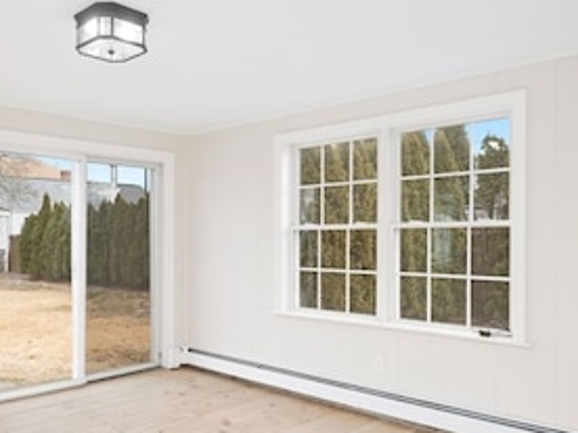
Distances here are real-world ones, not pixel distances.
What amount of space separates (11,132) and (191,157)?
6.59 ft

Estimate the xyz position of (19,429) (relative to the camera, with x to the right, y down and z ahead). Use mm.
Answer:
(-1905, 1511, 3538)

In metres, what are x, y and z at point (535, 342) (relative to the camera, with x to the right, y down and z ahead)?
(1.46, 0.79, 3.82)

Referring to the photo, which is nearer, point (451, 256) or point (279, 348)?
point (451, 256)

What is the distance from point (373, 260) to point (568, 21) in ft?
6.71

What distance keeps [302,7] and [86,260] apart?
312 centimetres

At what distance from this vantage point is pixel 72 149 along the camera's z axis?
468 centimetres

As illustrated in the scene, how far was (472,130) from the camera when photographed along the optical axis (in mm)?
4191

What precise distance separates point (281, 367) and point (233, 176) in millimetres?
1855

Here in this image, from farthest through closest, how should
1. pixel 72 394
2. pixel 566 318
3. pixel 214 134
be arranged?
pixel 214 134
pixel 72 394
pixel 566 318

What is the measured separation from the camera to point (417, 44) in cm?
347

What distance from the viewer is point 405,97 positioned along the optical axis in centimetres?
438

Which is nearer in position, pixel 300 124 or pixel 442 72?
pixel 442 72

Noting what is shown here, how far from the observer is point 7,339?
4259mm

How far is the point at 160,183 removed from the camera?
5.61m

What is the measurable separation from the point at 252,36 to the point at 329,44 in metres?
0.49

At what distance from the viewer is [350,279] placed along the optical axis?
473 centimetres

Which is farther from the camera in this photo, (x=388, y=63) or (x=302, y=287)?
(x=302, y=287)

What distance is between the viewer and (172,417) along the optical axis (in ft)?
13.3

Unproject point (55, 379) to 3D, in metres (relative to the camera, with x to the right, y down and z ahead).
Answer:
(-2.11, 1.47, 4.57)

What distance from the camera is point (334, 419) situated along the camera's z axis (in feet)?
14.0

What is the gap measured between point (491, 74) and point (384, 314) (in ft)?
6.09

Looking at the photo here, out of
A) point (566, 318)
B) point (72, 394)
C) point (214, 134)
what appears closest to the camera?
point (566, 318)
